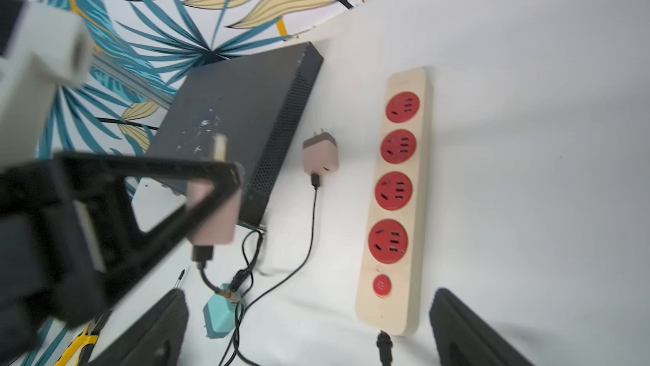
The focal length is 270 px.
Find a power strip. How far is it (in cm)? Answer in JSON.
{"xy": [388, 299], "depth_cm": 22.2}
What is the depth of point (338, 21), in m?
0.486
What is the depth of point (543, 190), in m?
0.215
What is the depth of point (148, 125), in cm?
84.0
